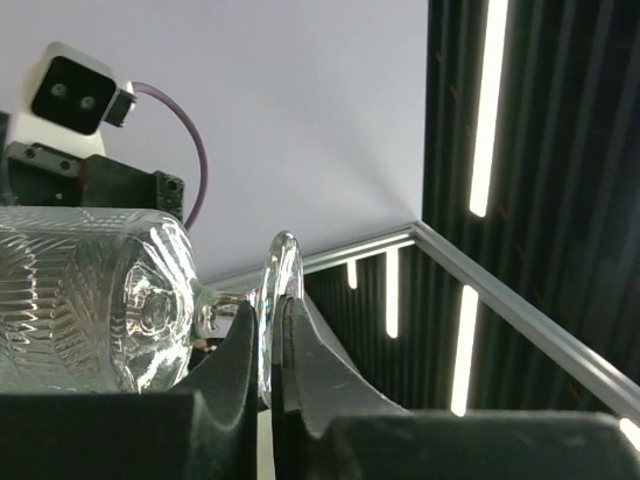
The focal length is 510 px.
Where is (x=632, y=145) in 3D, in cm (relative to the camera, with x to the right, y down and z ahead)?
(103.5, -31.6, 176.3)

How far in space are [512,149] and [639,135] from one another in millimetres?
555

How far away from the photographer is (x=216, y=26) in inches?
28.66

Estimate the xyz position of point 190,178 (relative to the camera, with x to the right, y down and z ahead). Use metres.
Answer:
(-0.216, -0.102, 0.822)

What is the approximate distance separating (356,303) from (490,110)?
2460mm

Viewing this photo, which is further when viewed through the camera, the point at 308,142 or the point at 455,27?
the point at 455,27

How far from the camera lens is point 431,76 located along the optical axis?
8.758 ft

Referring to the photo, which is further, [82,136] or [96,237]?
[82,136]

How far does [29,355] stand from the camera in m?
0.136

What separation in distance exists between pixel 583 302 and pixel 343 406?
2308mm

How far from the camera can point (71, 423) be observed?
0.032 m

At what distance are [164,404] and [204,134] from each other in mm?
802

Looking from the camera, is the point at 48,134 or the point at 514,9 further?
the point at 514,9

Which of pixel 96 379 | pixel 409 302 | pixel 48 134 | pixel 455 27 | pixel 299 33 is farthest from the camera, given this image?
pixel 409 302

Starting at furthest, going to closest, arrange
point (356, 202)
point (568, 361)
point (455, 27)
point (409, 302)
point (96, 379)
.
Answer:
point (409, 302)
point (455, 27)
point (356, 202)
point (568, 361)
point (96, 379)

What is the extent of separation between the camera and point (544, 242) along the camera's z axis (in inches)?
87.81

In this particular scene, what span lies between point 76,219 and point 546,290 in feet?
7.866

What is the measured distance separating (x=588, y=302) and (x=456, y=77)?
3.880ft

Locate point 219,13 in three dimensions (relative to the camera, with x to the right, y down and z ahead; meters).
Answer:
(-0.147, -0.330, 0.722)

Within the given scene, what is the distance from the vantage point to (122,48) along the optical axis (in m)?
0.693

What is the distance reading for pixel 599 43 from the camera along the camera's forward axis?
172.4 cm

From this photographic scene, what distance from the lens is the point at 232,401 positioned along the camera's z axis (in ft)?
0.246

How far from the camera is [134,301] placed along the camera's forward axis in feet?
0.460
